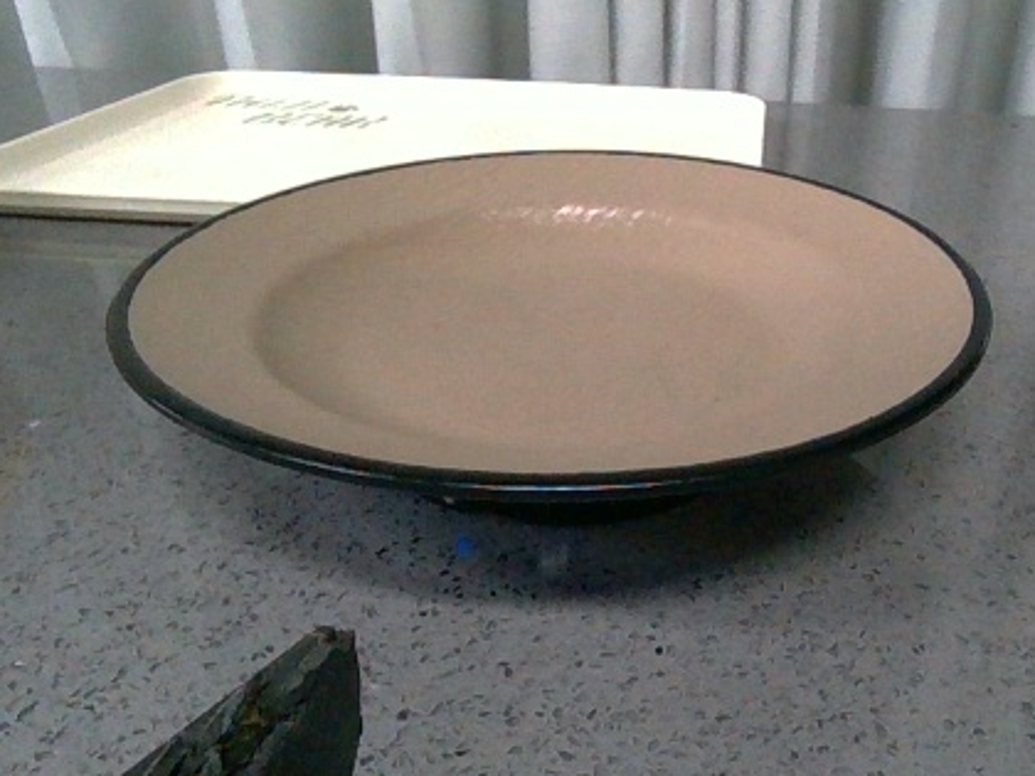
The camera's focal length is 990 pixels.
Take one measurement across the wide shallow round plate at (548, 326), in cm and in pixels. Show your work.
Real span ≈ 20.5 cm
Opposite edges: (109, 327), (986, 327)
Span in the image = 986 − 109 = 877 px
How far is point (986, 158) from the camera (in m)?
0.565
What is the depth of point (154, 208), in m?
0.435
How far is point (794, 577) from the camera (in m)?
0.228
